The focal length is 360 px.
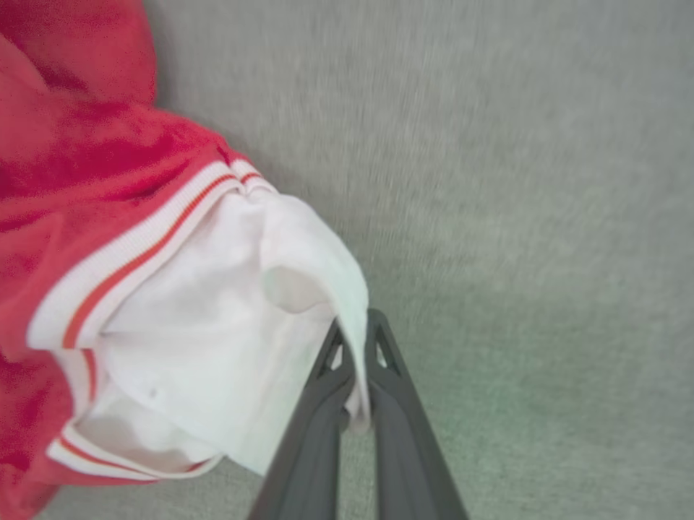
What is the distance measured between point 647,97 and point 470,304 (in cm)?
9.9

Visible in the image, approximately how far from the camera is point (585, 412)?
11.8 cm

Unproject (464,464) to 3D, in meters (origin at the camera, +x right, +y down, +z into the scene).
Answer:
(0.043, 0.075, 0.123)

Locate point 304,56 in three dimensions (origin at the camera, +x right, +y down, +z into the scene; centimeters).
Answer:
(-1.7, -8.4, 15.3)

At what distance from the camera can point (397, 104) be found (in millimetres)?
143

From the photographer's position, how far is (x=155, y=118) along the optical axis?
0.440 feet

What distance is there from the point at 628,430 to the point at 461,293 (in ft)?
0.243

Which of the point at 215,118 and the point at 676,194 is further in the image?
the point at 215,118

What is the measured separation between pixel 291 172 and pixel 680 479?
0.589 feet

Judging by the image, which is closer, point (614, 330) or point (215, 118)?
point (614, 330)

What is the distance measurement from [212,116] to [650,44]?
173 mm

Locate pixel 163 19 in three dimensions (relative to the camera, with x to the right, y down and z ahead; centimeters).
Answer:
(-8.4, -11.0, 16.9)

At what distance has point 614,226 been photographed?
0.123 metres

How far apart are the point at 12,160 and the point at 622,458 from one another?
0.241 meters

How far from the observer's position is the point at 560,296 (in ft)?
0.404

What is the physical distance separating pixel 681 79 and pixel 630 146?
0.033 m

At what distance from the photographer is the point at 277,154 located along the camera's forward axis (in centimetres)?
14.8

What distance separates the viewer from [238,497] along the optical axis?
137 mm

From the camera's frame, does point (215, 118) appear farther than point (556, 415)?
Yes

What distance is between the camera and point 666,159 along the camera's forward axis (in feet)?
0.407

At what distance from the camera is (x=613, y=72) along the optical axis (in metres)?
0.132
